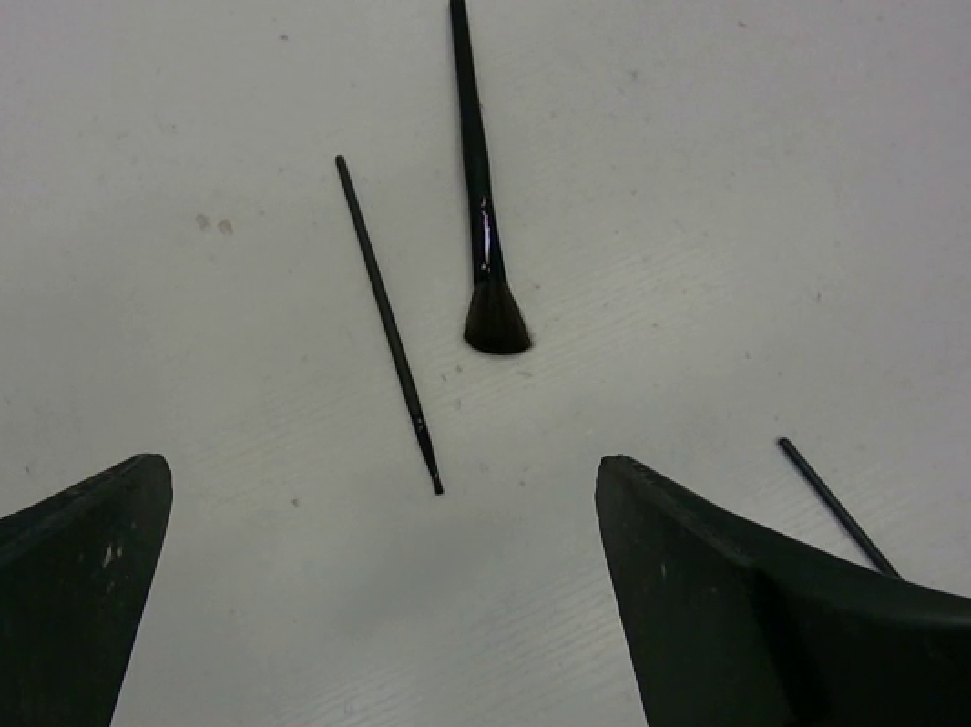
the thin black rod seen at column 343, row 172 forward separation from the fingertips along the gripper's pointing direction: 20.8cm
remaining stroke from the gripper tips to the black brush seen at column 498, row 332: 13.9cm
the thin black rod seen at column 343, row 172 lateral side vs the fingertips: left
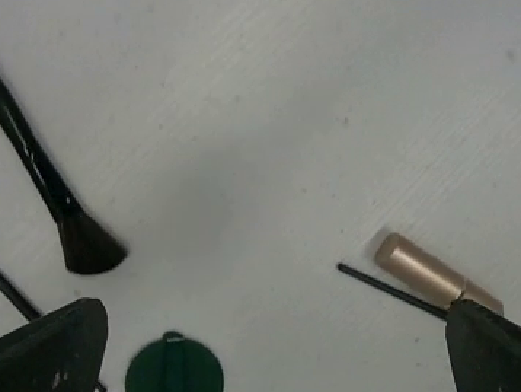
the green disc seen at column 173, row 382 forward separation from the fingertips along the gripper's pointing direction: 5.8cm
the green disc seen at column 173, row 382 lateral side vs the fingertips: left
